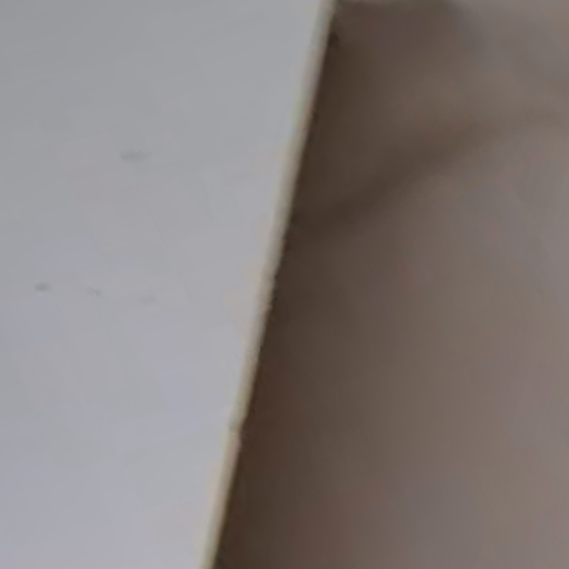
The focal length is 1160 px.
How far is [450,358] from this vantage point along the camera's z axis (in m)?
1.936

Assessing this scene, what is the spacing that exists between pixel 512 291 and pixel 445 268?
0.122 meters

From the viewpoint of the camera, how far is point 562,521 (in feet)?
6.143

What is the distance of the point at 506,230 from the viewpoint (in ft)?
6.523

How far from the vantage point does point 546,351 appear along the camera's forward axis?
1.929m

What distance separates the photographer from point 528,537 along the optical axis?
6.249 ft

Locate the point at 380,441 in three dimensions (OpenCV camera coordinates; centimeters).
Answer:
(16.6, 26.8, 201.5)

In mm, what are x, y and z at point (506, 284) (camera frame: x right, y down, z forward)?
(380, 2, 1968)

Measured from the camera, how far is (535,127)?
2031 millimetres

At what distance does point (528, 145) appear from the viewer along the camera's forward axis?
2.024m

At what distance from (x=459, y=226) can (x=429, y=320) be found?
17.3 cm

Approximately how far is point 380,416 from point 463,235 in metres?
0.343

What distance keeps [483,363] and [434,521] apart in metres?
0.277

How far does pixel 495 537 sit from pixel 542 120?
28.63 inches

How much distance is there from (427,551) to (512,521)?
6.43 inches

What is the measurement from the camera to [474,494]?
194.4cm

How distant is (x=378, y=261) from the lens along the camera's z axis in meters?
1.972

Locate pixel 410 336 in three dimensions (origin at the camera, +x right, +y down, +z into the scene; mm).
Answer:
(214, 89, 1965)
